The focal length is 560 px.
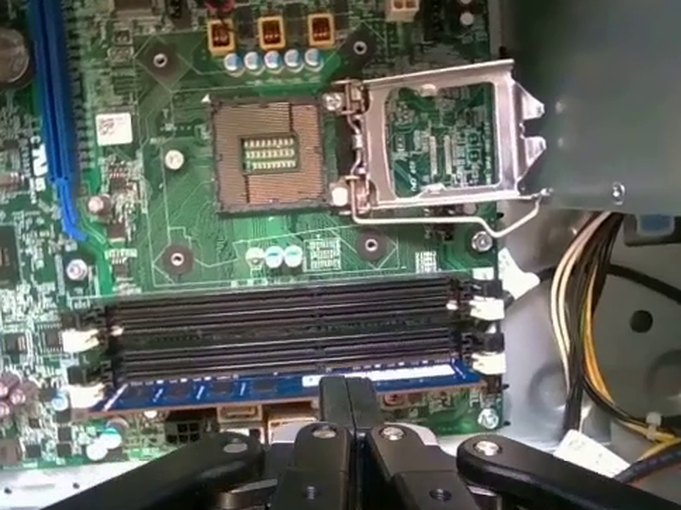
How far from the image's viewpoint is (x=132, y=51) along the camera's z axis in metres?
0.20

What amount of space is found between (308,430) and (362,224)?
0.11 m

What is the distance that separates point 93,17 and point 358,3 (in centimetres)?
9.8

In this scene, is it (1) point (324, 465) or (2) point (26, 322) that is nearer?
(1) point (324, 465)

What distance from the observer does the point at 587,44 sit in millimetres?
164

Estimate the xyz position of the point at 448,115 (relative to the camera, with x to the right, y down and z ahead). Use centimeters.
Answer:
(4.1, -5.3, 21.4)

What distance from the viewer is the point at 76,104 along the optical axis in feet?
0.66

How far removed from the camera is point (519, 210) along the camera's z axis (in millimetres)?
229

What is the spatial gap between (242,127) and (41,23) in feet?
0.26

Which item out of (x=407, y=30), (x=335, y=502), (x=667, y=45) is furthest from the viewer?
(x=407, y=30)

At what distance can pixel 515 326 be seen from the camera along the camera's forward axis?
236 millimetres

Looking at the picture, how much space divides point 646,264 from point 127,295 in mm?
212

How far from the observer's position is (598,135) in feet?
0.53

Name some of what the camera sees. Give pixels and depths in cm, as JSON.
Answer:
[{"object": "ram", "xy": [277, 389], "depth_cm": 20.2}]

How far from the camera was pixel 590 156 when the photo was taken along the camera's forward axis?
167 mm

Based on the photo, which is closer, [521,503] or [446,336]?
[521,503]

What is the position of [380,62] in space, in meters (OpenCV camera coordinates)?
(0.015, -0.072, 0.208)

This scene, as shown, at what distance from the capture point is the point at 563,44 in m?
0.18
